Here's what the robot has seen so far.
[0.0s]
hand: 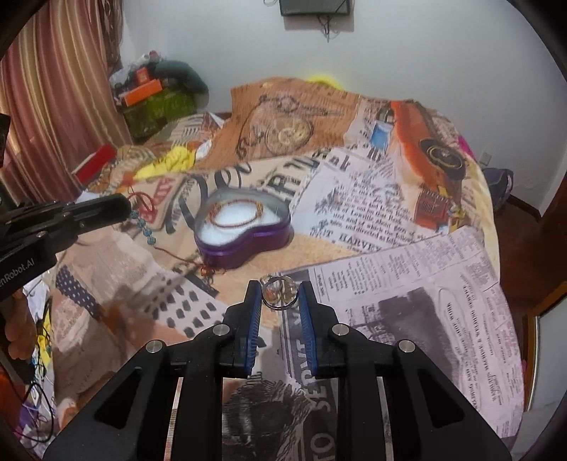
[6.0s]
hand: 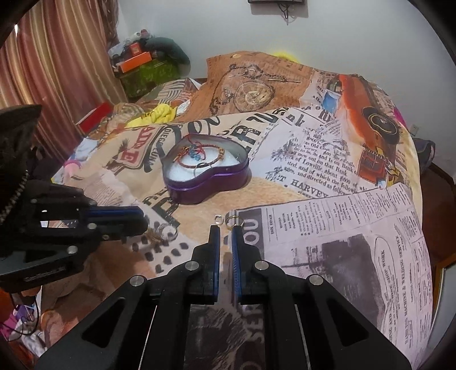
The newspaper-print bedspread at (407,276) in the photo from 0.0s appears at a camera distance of 0.187 meters.
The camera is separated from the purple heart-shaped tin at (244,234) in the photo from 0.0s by 0.201 meters.
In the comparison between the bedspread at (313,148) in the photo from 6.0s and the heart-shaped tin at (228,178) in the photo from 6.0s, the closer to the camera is the heart-shaped tin.
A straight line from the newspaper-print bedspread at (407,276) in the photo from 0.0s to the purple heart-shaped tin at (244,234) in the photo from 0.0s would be 0.166 meters long.
